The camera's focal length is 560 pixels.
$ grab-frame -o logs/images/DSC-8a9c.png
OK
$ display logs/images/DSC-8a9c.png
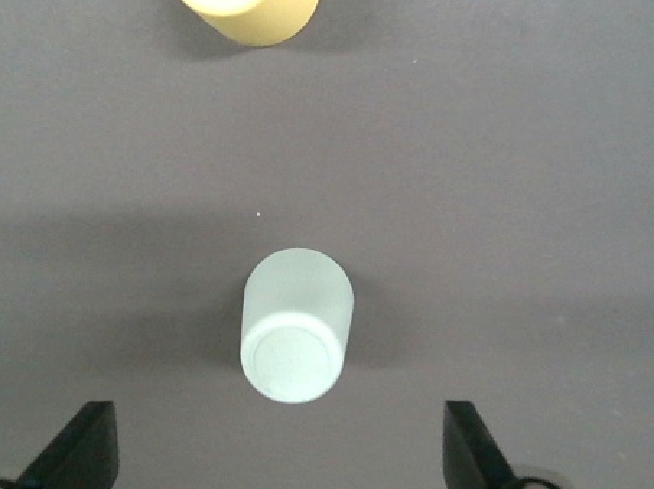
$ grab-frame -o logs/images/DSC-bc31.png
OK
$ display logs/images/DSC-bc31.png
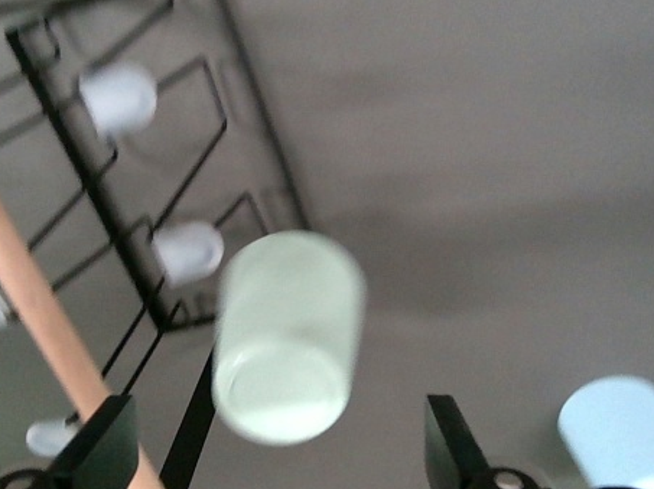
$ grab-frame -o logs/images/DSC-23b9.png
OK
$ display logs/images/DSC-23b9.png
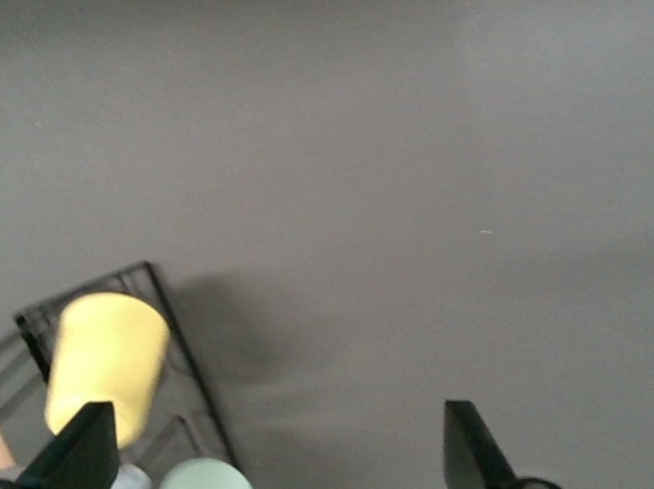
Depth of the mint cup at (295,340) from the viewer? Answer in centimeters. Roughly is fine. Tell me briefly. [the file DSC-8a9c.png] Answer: 30cm or so.
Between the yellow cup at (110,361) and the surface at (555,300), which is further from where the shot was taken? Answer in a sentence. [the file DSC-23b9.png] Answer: The surface at (555,300) sits farther back.
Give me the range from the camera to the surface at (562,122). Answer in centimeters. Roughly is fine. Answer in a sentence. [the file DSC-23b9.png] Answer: The depth is 45cm.
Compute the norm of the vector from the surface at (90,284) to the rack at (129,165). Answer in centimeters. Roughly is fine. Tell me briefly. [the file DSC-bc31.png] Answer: About 10cm apart.
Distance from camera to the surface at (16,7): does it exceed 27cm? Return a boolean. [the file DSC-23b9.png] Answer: true
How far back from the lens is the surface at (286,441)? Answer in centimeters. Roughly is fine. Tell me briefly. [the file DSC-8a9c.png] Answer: Estimated at 42cm.
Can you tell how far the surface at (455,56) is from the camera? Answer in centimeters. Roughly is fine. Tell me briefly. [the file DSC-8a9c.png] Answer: Roughly 34cm from the viewpoint.
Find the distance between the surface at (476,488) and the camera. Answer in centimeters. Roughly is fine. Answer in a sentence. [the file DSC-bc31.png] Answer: I'd estimate 11cm.
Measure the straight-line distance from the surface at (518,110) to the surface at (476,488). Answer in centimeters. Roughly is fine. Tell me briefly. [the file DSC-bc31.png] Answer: 27cm or so.
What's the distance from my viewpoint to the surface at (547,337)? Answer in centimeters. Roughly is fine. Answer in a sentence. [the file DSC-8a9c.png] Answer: It's 40cm away.
